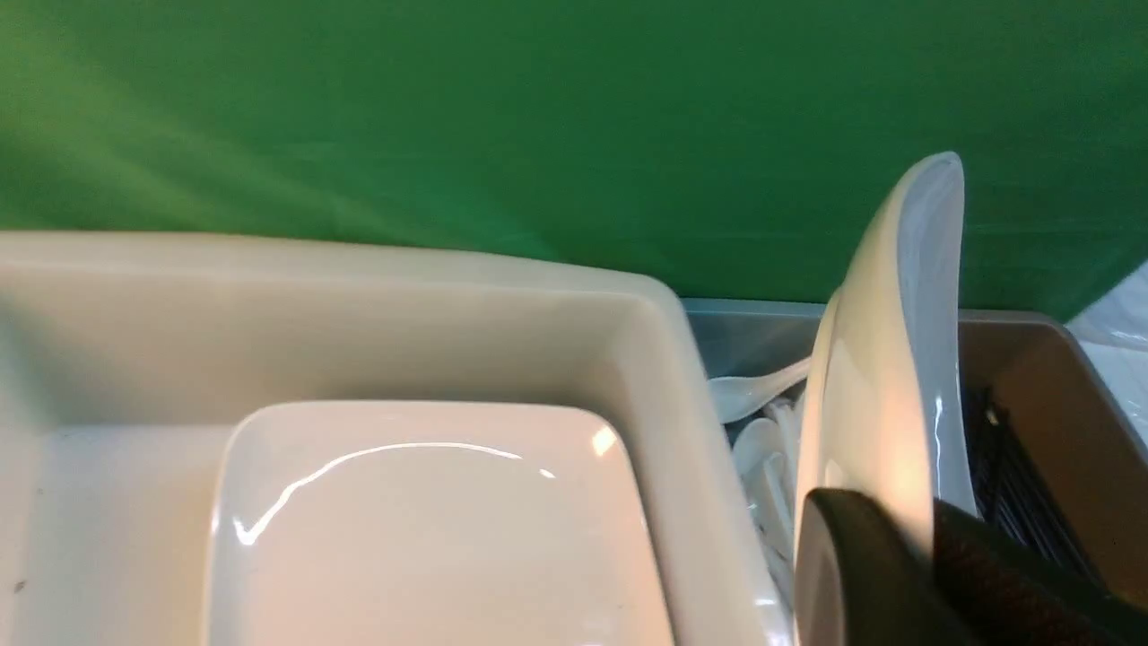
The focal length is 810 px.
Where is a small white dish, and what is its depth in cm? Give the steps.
Location: (428, 521)
Edges: (213, 523), (645, 523)
Size in pixels = 645 − 213 = 432 px
Real size ≈ 23.0 cm
Distance from the camera = focal length × real size ÷ size in pixels = 810 × 23.0 ÷ 432 = 43.1 cm
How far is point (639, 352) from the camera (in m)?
0.502
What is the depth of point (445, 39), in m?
0.336
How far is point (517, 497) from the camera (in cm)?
46.2
